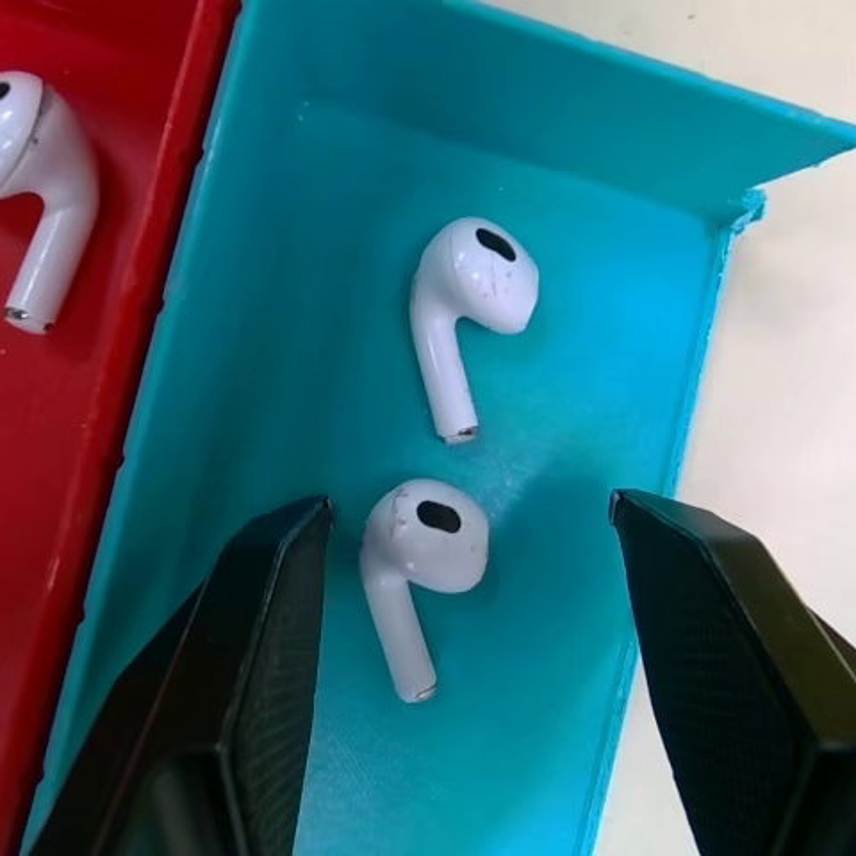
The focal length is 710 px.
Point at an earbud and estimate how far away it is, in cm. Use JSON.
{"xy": [428, 534], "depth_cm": 9.1}
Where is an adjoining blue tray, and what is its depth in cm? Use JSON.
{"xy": [377, 120], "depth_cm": 11.1}
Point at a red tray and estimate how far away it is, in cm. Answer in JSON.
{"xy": [0, 419], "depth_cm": 10.9}
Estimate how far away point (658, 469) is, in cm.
11.7
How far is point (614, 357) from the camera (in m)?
0.117
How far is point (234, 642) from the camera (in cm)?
6.8
